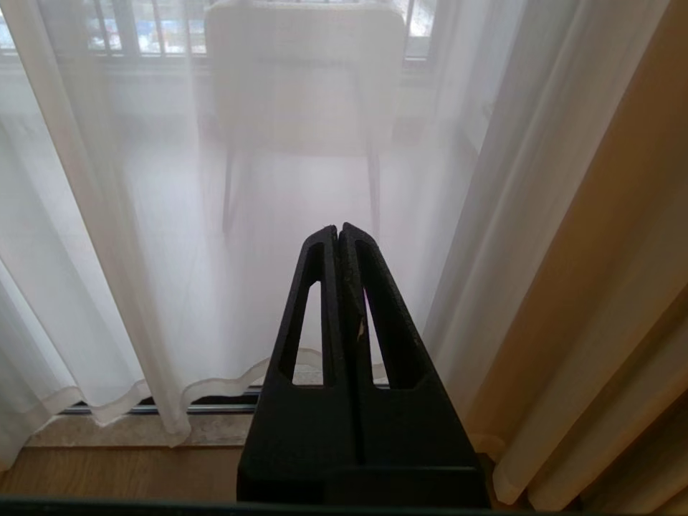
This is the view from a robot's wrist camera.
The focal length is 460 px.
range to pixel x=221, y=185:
687 millimetres
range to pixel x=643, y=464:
926 millimetres
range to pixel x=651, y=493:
928 millimetres
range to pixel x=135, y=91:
560 millimetres
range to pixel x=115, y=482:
999 millimetres
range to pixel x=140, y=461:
1040 millimetres
